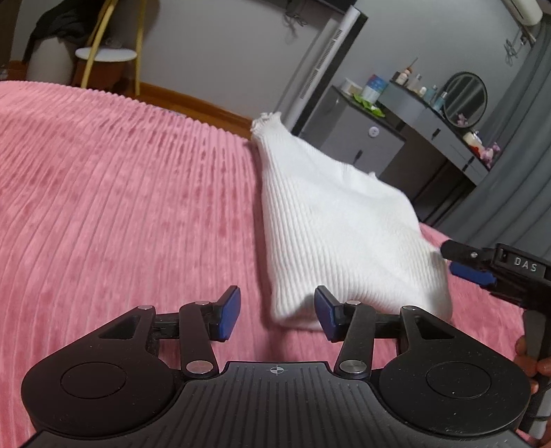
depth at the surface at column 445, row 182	5.6 feet
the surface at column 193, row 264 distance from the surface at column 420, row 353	0.5 feet
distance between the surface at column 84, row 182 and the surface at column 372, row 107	4.5 feet
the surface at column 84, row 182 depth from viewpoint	0.6 feet
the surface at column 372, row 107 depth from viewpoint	4.0 feet
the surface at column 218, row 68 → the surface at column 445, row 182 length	6.0 feet
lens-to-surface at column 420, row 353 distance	0.2 feet
